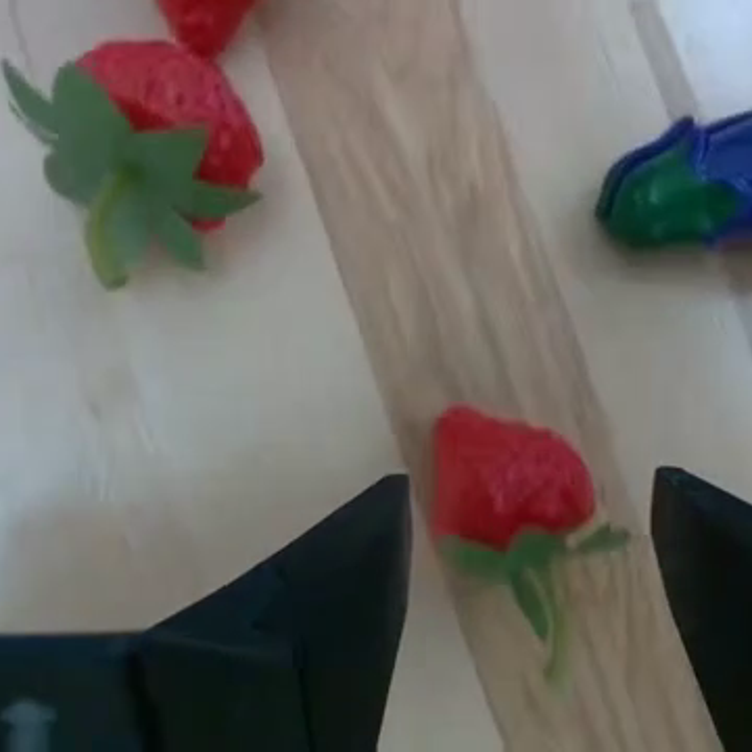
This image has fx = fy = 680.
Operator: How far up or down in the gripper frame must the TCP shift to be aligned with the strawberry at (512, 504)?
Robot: Should be 0.3 cm down.
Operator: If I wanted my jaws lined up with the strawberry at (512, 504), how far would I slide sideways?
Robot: Estimate: 0.2 cm to the left.
